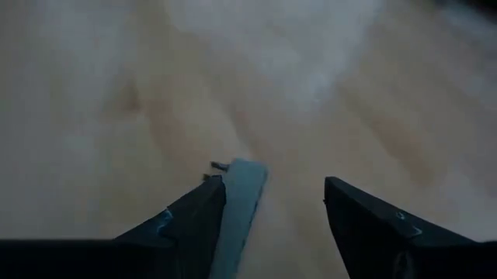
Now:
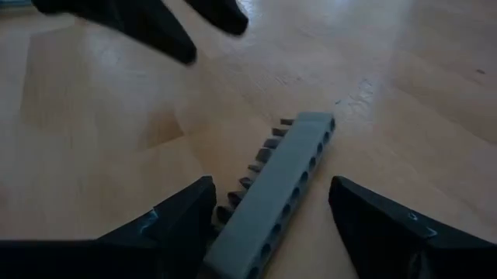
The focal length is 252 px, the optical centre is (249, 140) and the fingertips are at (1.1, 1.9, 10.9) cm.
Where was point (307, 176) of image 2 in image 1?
[266, 176]
